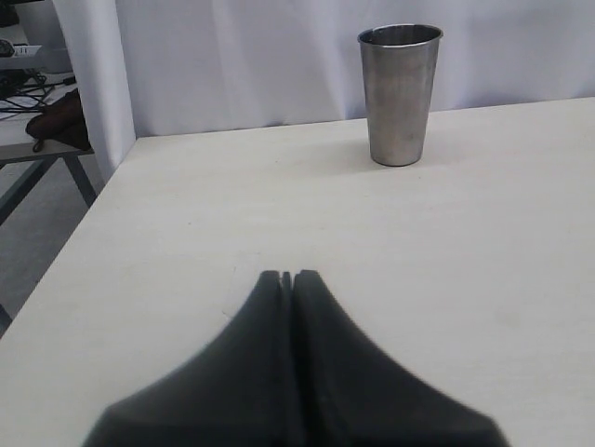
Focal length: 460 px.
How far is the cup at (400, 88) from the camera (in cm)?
51.8
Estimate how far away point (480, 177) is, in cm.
51.2
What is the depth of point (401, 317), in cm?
35.5
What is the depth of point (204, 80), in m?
0.649
